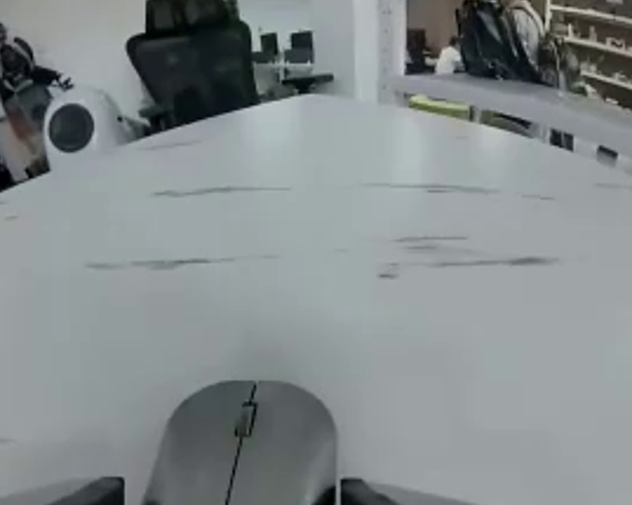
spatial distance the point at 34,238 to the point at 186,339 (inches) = 8
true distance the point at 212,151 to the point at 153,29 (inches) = 45
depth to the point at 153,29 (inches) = 46
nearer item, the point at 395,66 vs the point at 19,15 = point at 395,66
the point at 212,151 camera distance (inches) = 16
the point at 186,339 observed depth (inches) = 6
